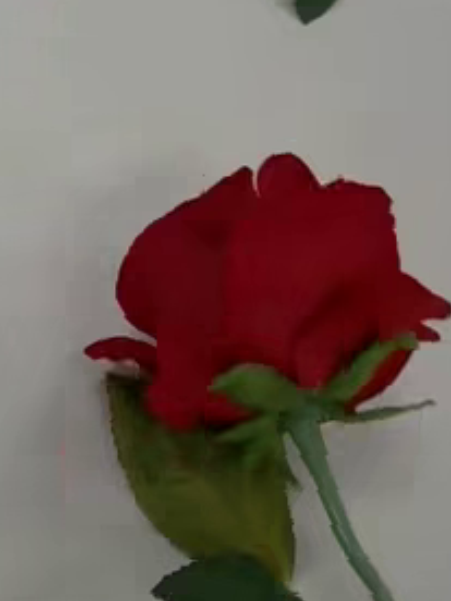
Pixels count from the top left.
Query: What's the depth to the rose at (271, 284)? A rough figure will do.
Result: around 0.21 meters
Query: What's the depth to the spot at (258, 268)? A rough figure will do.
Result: around 0.21 meters
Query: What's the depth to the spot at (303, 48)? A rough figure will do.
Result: around 0.41 meters
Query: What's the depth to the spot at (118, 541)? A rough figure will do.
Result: around 0.24 meters
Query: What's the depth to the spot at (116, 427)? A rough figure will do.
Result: around 0.25 meters
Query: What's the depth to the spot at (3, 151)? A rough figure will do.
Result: around 0.30 meters
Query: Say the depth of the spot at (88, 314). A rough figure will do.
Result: around 0.27 meters
